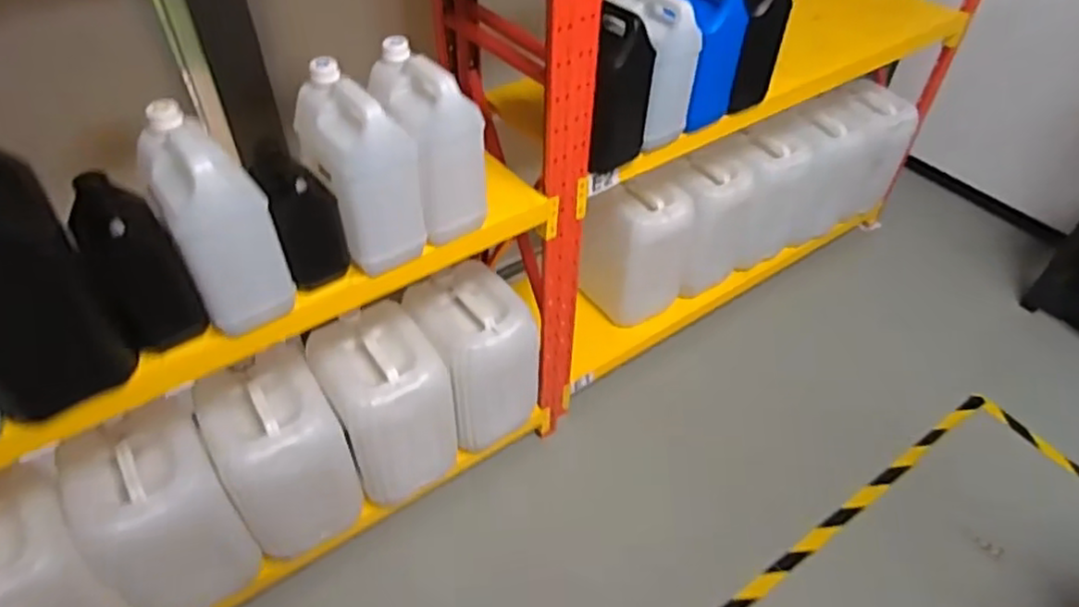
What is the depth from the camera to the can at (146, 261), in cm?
94.4
